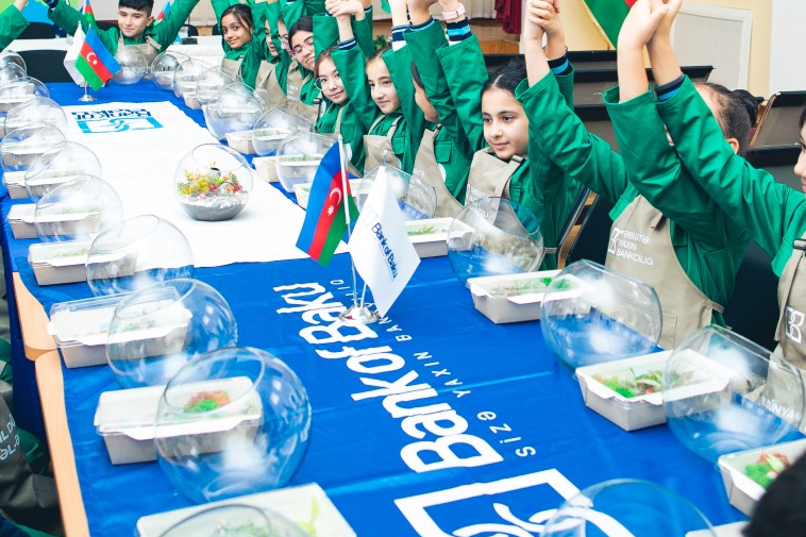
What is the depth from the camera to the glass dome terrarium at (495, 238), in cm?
232.6
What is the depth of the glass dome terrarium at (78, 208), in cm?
274.6
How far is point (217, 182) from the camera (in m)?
2.936
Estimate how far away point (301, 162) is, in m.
3.311
